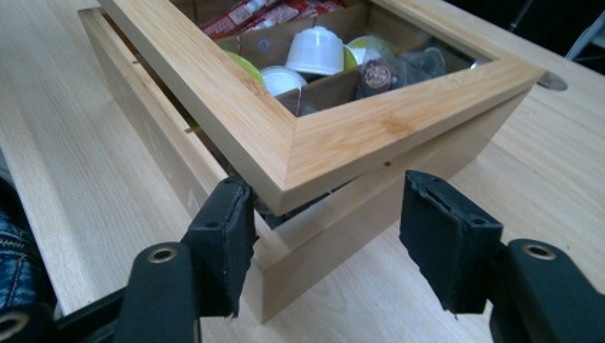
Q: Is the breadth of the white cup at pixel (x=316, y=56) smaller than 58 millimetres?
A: Yes
